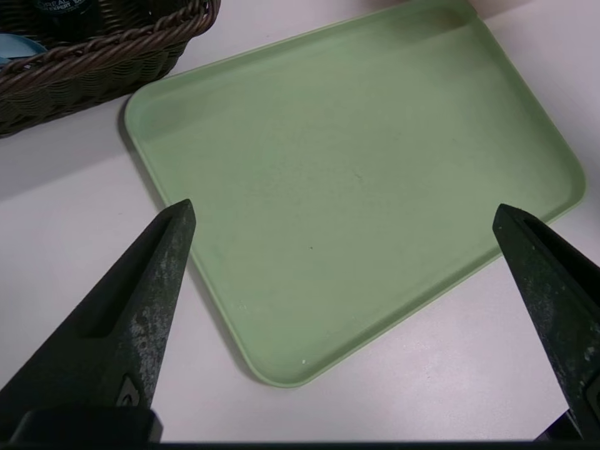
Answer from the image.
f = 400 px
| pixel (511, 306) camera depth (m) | 0.353 |
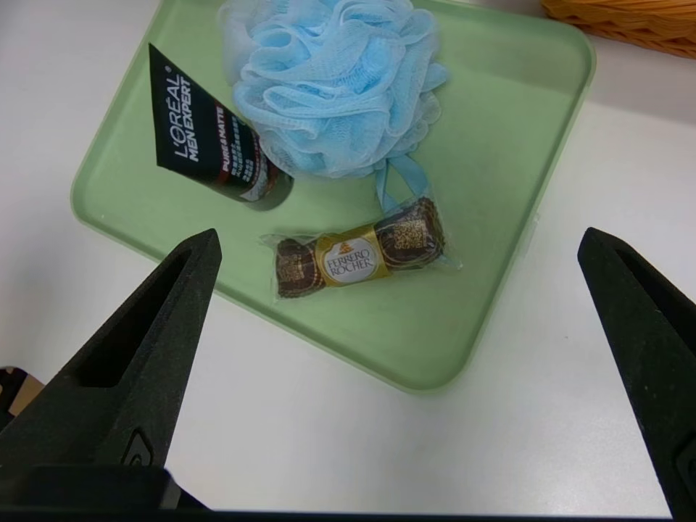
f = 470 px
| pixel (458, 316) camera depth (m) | 0.308 |
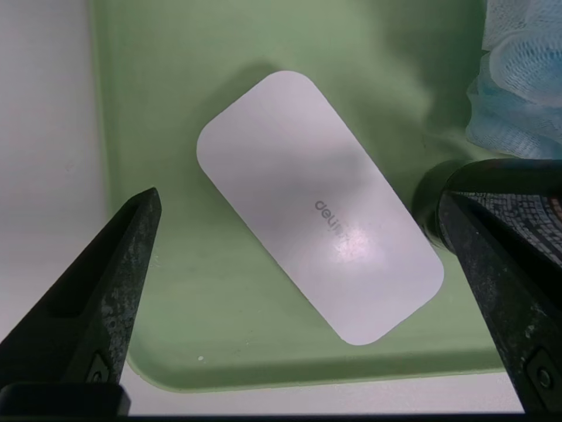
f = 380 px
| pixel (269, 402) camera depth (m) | 0.212 |
